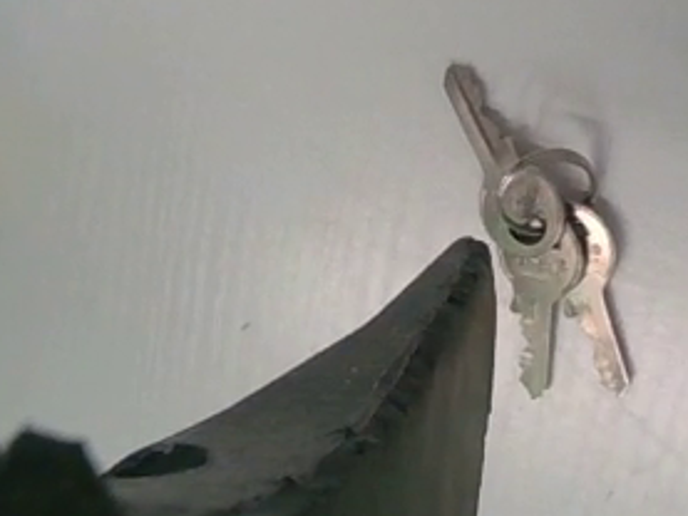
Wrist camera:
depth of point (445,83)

Maybe 211 mm.

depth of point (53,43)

Maybe 256 mm.

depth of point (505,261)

Maybe 213 mm.

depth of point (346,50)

Maybe 221 mm.

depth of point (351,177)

Maybe 227 mm.

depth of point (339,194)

Maybe 230 mm.

